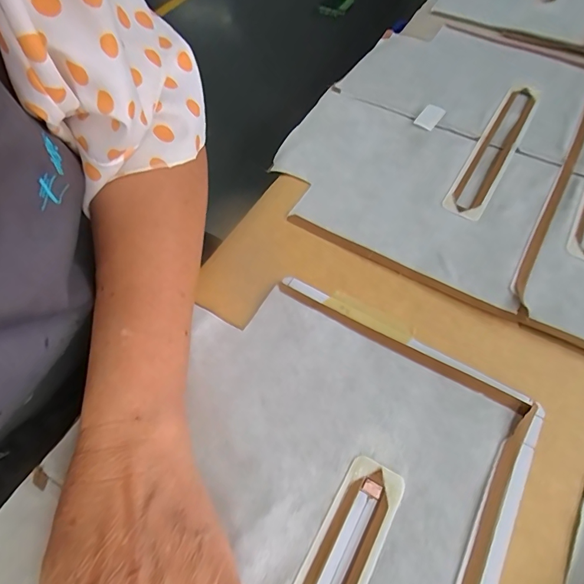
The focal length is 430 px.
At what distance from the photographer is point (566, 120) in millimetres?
413

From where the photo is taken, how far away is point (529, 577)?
0.22 m

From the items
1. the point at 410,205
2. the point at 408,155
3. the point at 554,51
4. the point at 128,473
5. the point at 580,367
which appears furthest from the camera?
the point at 554,51

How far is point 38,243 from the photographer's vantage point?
0.657ft

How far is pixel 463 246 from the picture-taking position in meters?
0.33

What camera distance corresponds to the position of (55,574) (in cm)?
18.8

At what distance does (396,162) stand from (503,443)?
0.807ft

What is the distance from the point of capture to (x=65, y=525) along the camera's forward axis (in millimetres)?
199

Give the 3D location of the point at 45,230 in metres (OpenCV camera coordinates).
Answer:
(-0.118, -0.029, 0.204)

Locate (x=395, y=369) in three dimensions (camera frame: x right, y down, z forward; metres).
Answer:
(0.068, 0.051, 0.279)

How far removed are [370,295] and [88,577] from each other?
227mm

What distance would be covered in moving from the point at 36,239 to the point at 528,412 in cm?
28.5

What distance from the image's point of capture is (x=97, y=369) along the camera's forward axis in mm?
229

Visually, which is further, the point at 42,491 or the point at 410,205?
the point at 410,205

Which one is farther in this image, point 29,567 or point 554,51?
point 554,51

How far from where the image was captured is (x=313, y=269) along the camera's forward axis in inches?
12.76

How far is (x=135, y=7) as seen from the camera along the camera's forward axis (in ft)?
0.81

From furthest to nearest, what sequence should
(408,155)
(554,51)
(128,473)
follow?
(554,51)
(408,155)
(128,473)

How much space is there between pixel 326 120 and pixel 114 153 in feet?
0.77

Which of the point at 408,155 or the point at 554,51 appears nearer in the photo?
the point at 408,155

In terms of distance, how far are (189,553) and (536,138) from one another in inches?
16.27

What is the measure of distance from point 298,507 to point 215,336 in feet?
0.39

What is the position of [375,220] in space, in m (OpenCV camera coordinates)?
(0.068, -0.058, 0.346)
